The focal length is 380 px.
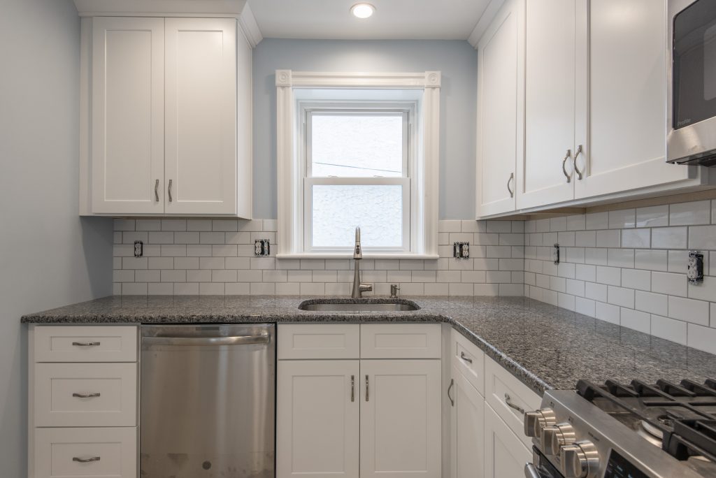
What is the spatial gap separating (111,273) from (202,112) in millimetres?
1175

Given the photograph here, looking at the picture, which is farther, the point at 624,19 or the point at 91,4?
the point at 91,4

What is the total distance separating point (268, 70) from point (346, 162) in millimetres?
764

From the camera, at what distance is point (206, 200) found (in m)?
2.10

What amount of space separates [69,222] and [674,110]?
2.56 meters

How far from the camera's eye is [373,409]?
1805 mm

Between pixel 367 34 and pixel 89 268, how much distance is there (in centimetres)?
217

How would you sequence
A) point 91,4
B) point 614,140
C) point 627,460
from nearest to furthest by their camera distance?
1. point 627,460
2. point 614,140
3. point 91,4

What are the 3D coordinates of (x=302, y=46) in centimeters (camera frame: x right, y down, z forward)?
(-36, -124, 241)

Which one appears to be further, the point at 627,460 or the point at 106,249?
the point at 106,249

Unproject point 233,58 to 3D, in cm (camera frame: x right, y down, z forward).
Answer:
(-69, -100, 208)

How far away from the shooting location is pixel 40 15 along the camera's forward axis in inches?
71.8

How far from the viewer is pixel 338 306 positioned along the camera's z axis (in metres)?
2.32

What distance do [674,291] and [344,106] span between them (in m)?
2.07

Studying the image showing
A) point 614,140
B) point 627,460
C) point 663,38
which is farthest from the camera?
point 614,140

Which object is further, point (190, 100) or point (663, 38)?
point (190, 100)

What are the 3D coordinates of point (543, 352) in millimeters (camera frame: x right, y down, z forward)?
(578, 353, 1169)

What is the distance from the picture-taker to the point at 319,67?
2.40 m

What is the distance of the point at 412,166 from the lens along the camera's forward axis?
8.42 feet

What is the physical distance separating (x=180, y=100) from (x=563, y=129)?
1.91 metres

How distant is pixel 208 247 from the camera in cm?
238

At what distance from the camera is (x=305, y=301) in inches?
86.8

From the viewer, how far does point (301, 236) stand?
2535mm
